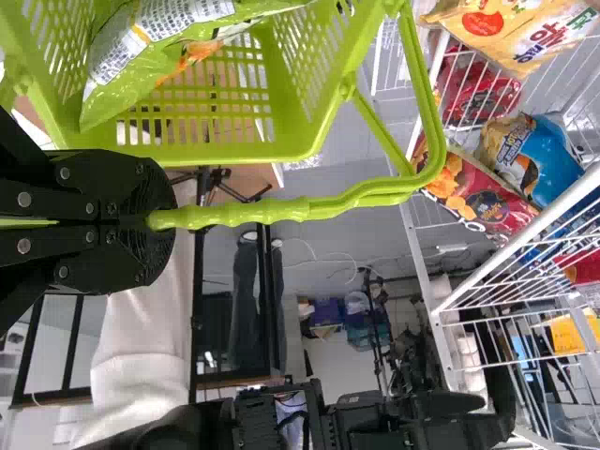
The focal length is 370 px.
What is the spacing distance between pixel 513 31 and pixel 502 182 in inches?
10.33

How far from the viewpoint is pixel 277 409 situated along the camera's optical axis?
372 millimetres

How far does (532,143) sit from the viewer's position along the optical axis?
21.64 inches

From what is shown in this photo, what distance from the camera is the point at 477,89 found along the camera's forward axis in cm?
60.5

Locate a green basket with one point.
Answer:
(215, 161)

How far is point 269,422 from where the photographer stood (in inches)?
14.50

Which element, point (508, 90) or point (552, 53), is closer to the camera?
point (552, 53)

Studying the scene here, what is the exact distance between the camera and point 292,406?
1.223 feet

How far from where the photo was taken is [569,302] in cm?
65.1

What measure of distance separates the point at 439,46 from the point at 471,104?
0.680ft

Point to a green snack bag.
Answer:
(170, 46)

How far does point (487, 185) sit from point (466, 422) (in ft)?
1.304

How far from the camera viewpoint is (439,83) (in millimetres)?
605

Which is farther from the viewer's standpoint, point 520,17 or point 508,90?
point 508,90

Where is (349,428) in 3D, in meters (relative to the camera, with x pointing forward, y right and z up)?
(0.333, 0.045, -0.189)

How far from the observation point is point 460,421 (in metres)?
0.307

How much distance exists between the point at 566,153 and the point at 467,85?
0.181 metres

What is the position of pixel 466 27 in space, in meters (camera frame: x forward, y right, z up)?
(0.389, 0.178, 0.207)
